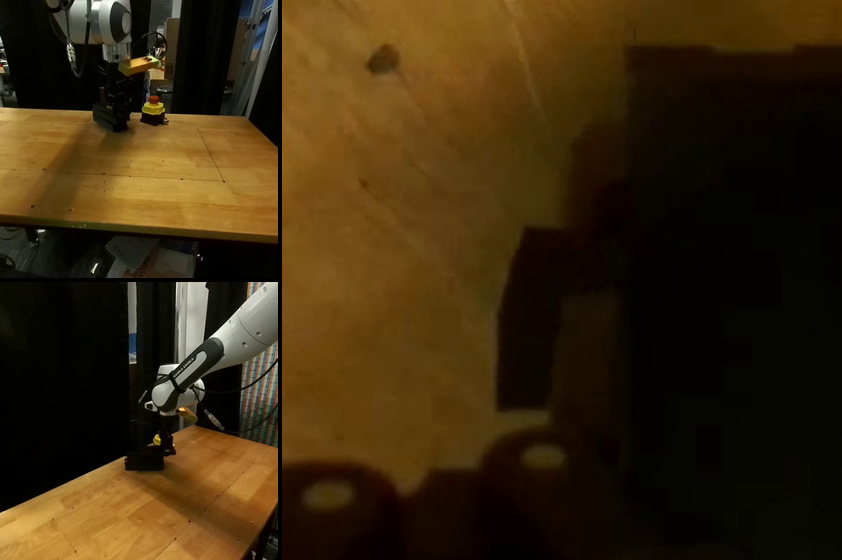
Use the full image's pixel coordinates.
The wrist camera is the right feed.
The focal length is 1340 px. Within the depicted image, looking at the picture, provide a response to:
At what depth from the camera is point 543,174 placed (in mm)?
242

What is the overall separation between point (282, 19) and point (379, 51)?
0.058 ft

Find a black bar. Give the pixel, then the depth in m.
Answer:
[792,249], 0.141 m

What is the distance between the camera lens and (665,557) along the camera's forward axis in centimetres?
10.0

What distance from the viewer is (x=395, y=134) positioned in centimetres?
24.2

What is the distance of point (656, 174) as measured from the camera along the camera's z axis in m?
0.138

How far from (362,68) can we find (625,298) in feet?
0.359

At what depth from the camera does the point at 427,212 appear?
0.248m

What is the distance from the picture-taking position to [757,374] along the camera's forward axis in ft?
0.480

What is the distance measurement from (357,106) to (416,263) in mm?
32

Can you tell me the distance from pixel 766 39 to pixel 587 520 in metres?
0.133

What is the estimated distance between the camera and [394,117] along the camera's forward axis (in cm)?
24.0

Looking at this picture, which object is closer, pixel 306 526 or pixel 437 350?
pixel 306 526

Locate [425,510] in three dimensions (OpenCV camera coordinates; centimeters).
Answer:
(-1.2, 2.1, 12.5)

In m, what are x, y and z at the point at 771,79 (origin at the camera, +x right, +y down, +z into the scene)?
(0.022, -0.021, 0.136)

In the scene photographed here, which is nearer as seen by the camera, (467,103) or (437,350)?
(467,103)

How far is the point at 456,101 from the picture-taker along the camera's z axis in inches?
9.36
